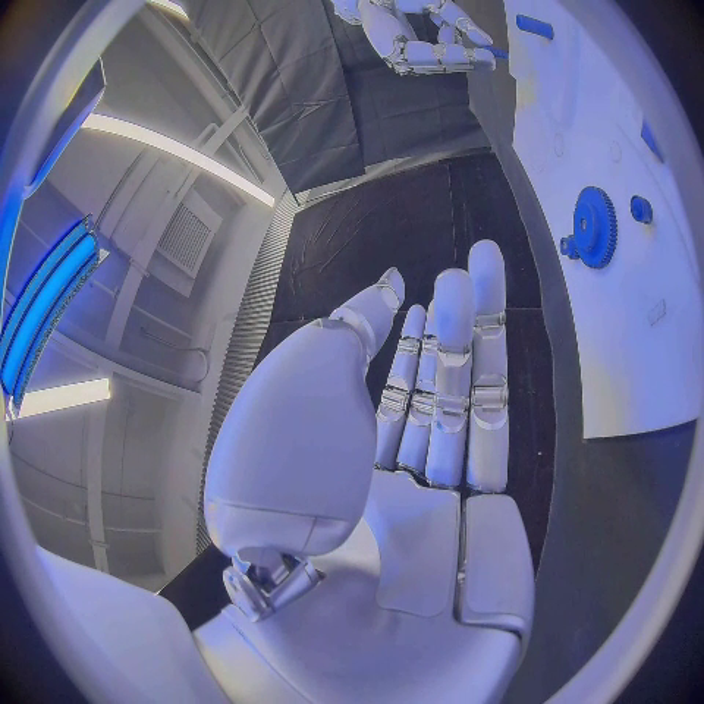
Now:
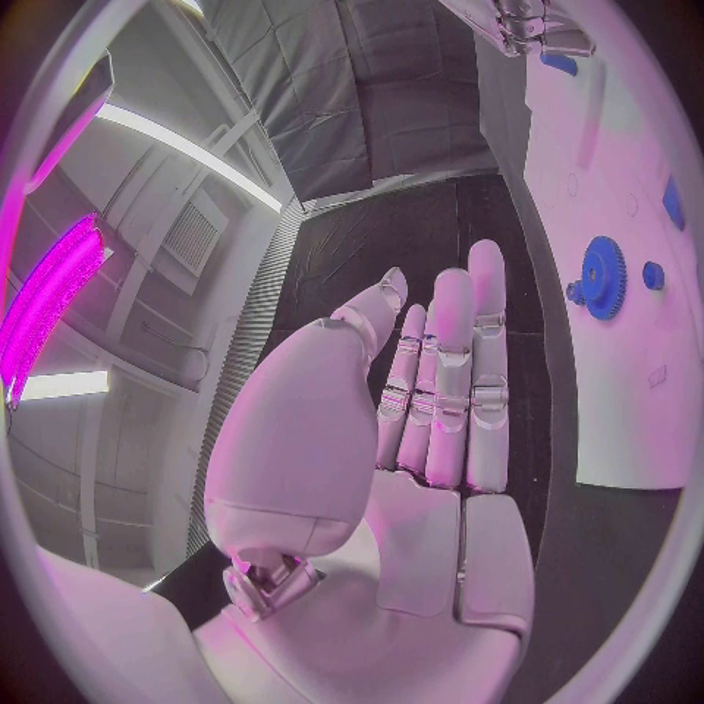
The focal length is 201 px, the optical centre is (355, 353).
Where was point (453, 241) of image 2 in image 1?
[448, 220]
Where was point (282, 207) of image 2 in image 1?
[275, 201]
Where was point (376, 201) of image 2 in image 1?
[369, 187]
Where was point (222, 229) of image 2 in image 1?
[216, 228]
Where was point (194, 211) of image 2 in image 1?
[187, 213]
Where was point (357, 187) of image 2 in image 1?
[349, 174]
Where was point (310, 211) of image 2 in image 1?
[303, 203]
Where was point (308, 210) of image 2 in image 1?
[301, 201]
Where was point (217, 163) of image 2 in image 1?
[208, 162]
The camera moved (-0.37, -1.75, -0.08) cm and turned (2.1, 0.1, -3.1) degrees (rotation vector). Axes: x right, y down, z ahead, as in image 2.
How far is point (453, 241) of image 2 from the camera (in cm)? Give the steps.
Same point in image 1: (448, 220)
Lens distortion: too large to triangulate
Depth by eye ≈ 79.6 cm
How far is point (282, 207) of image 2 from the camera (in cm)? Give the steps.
Same point in image 1: (275, 201)
Lens distortion: too large to triangulate
Depth by eye ≈ 188.1 cm
